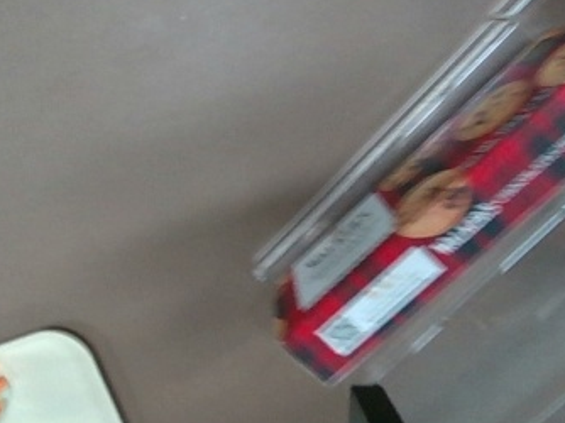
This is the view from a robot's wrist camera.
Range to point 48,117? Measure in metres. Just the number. 0.443
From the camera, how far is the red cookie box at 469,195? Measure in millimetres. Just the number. 350
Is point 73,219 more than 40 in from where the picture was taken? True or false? False.
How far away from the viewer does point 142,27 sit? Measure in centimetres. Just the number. 43.0
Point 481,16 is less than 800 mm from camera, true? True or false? True.
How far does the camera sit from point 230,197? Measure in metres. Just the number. 0.463
